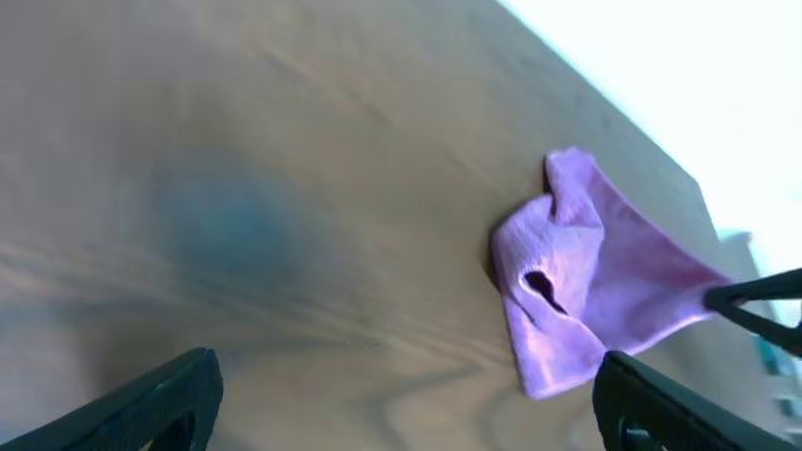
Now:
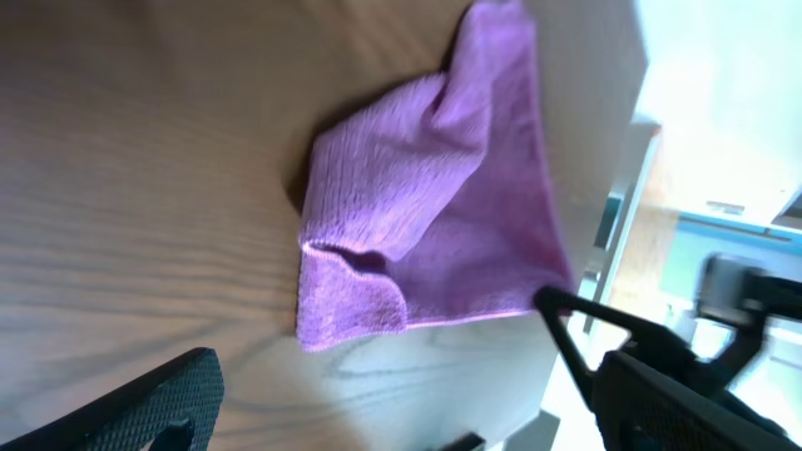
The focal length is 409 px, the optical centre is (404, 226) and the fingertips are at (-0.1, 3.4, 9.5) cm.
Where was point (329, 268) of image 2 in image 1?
[531, 322]
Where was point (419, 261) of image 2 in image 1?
[593, 319]
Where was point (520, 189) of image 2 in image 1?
[643, 244]
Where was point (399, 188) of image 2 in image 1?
[560, 244]
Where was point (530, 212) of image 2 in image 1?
[661, 253]
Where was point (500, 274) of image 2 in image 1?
[665, 302]
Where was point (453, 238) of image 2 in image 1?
[610, 296]
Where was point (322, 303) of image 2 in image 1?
[535, 356]
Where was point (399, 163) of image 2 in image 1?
[553, 229]
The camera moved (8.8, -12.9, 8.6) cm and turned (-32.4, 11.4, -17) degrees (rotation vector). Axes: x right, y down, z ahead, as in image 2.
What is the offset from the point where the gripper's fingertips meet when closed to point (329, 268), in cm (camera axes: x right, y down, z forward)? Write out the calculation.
In image 1: (531, 322)
Lens distortion: small
With the camera's turn undone = (531, 322) rotated by (32.4, -11.4, 17) degrees = (448, 108)
Parallax in y = 108 - 268 = -160 px
Pixels from centre = 108 - 226 = -118 px
Depth = (focal length * move down - pixels from centre * move ahead) / parallax = (409 * (-12.9) - (-118) * 8.6) / (-160) = (-5276.1 - (-1014.8)) / (-160) = -4261.3 / (-160) = 26.6 cm
Right of the camera = (x - centre x) * depth / focal length = (329 - 404) * 26.6 / 409 = -4.9 cm
Down from the camera = (y - centre y) * depth / focal length = (268 - 226) * 26.6 / 409 = 2.7 cm
Offset = (right, down, depth) - fingertips = (-4.9, 2.7, 26.6) - (-0.1, 3.4, 9.5) = (-4.8, -0.7, 17.1) cm
Between the fingers? no
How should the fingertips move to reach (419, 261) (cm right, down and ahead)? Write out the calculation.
In image 1: (593, 319)
Lens distortion: small
With the camera's turn undone = (593, 319) rotated by (32.4, -11.4, 17) degrees = (502, 123)
Parallax in y = 123 - 261 = -138 px
Pixels from centre = 123 - 226 = -103 px
Depth = (focal length * move down - pixels from centre * move ahead) / parallax = (409 * (-12.9) - (-103) * 8.6) / (-138) = (-5276.1 - (-885.8)) / (-138) = -4390.3 / (-138) = 31.8 cm
Right of the camera = (x - centre x) * depth / focal length = (419 - 404) * 31.8 / 409 = 1.2 cm
Down from the camera = (y - centre y) * depth / focal length = (261 - 226) * 31.8 / 409 = 2.7 cm
Offset = (right, down, depth) - fingertips = (1.2, 2.7, 31.8) - (-0.1, 3.4, 9.5) = (1.3, -0.7, 22.3) cm
Between the fingers? no
